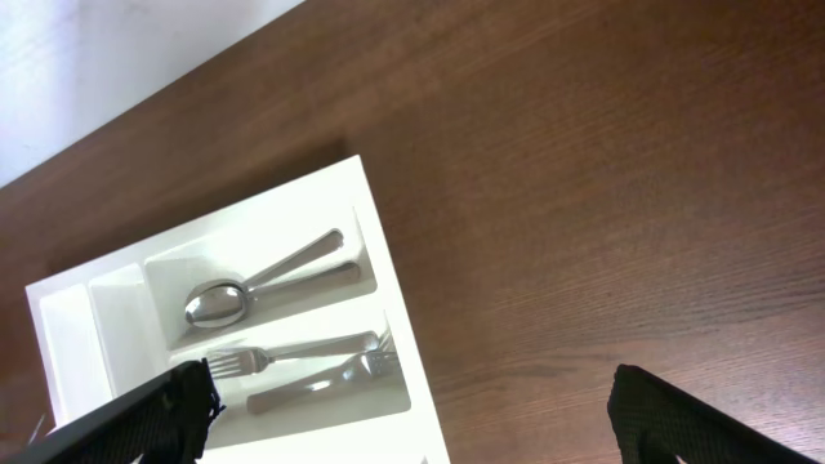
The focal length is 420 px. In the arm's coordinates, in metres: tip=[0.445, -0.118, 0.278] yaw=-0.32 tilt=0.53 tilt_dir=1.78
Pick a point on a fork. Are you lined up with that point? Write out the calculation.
Fork: at (233, 362)
Spot straight below the gripper: (501, 277)
Error right in the image: about -0.274 m
Error up in the image: about -0.098 m
Image right, in the arm's axes = (cos(yaw), sin(yaw)) = (cos(-0.32), sin(-0.32)) = (0.949, -0.315)
Image up, in the arm's axes = (-sin(yaw), cos(yaw)) = (0.315, 0.949)
Move = error right * image right + error up * image up = -0.274 * (0.949, -0.315) + (-0.098) * (0.315, 0.949) = (-0.291, -0.007) m
Target = tip + move = (0.445, -0.118) + (-0.291, -0.007) = (0.154, -0.125) m
Distance to move = sqrt((-0.291)^2 + (-0.007)^2) = 0.291 m
Lined up (within 0.02 m)? 0.291 >= 0.02, so no
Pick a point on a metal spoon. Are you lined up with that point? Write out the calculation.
Metal spoon: at (219, 298)
Spot straight below the gripper: (501, 277)
Error right in the image: about -0.284 m
Error up in the image: about -0.030 m
Image right, in the arm's axes = (cos(yaw), sin(yaw)) = (cos(-0.32), sin(-0.32)) = (0.949, -0.315)
Image up, in the arm's axes = (-sin(yaw), cos(yaw)) = (0.315, 0.949)
Move = error right * image right + error up * image up = -0.284 * (0.949, -0.315) + (-0.030) * (0.315, 0.949) = (-0.279, 0.061) m
Target = tip + move = (0.445, -0.118) + (-0.279, 0.061) = (0.166, -0.057) m
Distance to move = sqrt((-0.279)^2 + 0.061^2) = 0.286 m
Lined up (within 0.02 m)? 0.286 >= 0.02, so no
